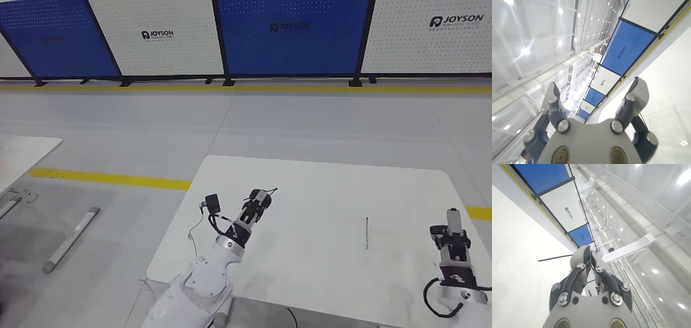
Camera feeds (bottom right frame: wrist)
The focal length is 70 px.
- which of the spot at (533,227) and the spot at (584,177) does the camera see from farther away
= spot at (584,177)
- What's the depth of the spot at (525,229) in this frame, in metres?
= 0.31
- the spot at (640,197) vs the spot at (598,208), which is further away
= spot at (598,208)
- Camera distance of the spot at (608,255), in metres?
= 3.02
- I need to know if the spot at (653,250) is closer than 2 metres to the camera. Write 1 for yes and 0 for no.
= 0
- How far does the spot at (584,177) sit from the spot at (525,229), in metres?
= 7.02
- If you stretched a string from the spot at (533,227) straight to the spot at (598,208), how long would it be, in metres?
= 6.26
